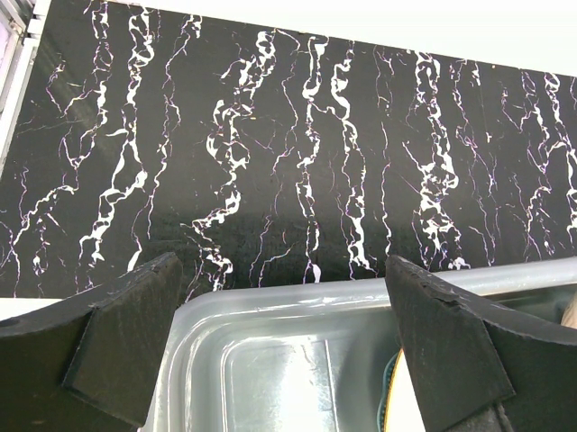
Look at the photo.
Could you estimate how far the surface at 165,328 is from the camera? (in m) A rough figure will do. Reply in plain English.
About 0.13 m from the camera.
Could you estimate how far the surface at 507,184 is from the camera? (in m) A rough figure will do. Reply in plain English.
About 0.48 m from the camera.
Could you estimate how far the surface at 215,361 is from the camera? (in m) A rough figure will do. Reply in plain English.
About 0.34 m from the camera.
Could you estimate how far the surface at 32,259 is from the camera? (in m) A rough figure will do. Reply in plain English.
About 0.35 m from the camera.
